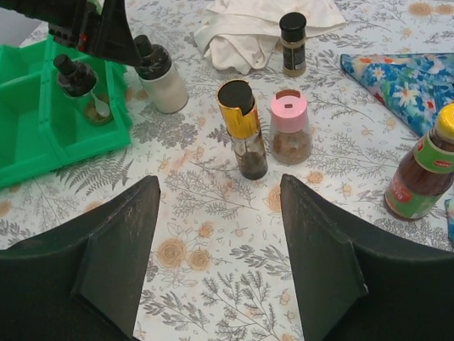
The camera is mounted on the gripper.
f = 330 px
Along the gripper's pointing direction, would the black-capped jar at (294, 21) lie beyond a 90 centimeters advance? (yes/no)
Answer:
No.
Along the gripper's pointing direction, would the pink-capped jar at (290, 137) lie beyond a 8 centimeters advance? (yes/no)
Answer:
Yes.
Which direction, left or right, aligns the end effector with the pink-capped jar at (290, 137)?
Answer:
Going by the photo, right.
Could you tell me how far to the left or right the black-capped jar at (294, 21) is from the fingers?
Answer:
About 10.9 centimeters right.
